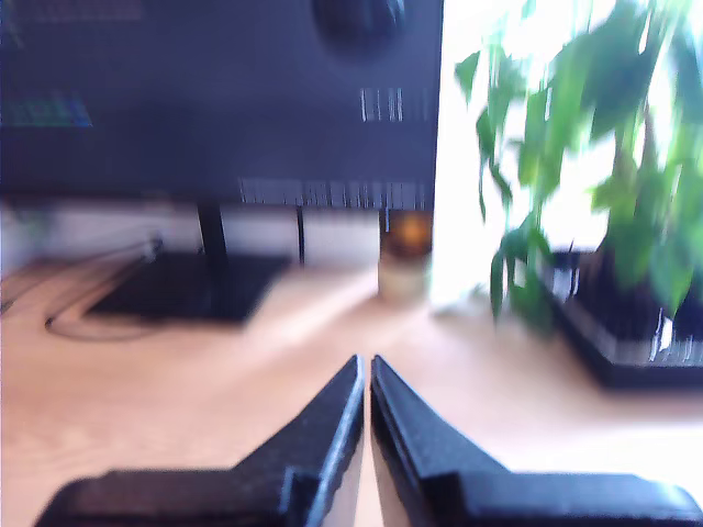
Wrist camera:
How far into the scene is the spot at pixel (615, 447), counting from the camera? -> 13 inches.
Need to know the nearer one: the spot at pixel (537, 134) or the spot at pixel (628, 37). -> The spot at pixel (628, 37).
Is the gap between the camera and the spot at pixel (519, 464) smaller than 7 inches? Write 1 for yes and 0 for no. -> 0
distance from camera to the spot at pixel (305, 363)? -> 17 inches.
